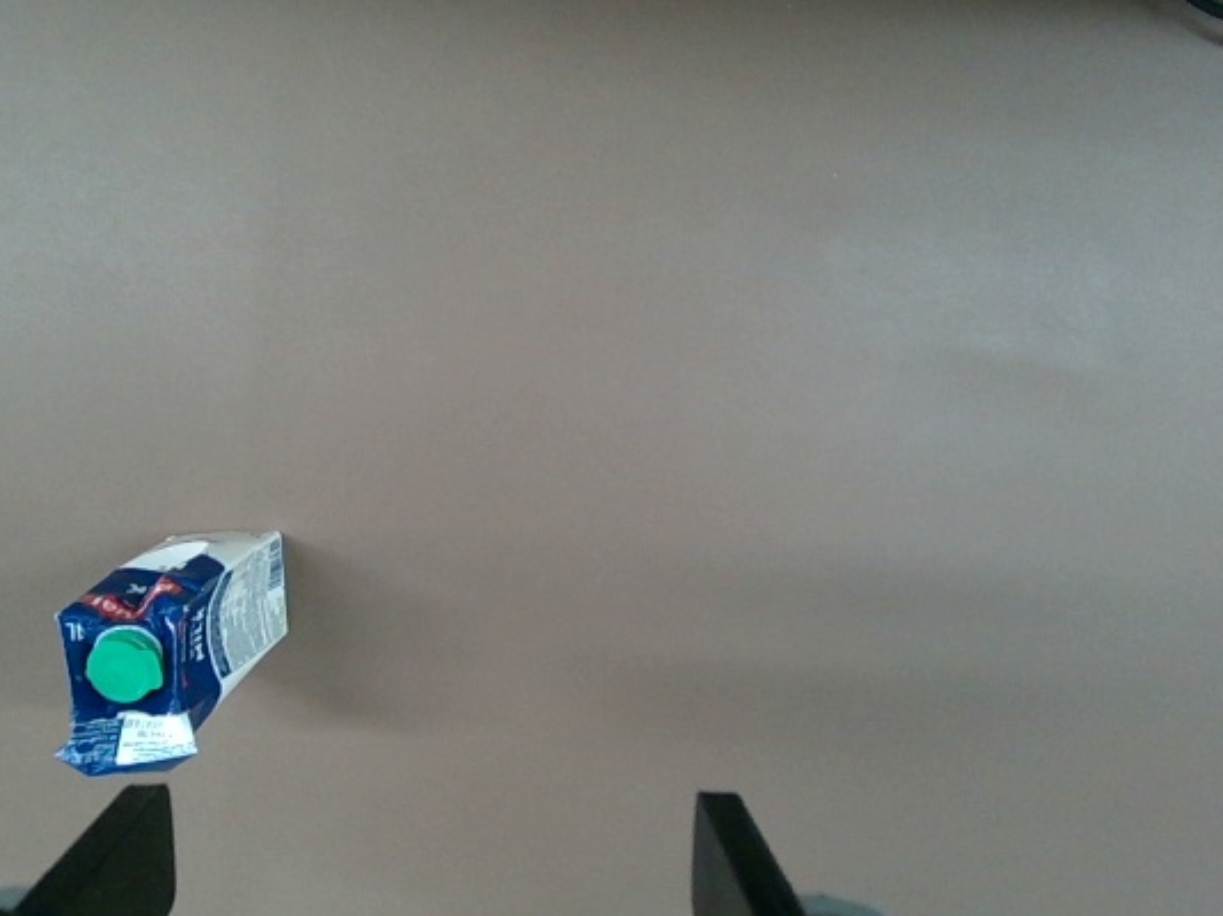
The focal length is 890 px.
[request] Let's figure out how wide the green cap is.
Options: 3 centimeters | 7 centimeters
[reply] 3 centimeters
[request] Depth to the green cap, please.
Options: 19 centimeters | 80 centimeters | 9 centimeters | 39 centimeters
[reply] 39 centimeters
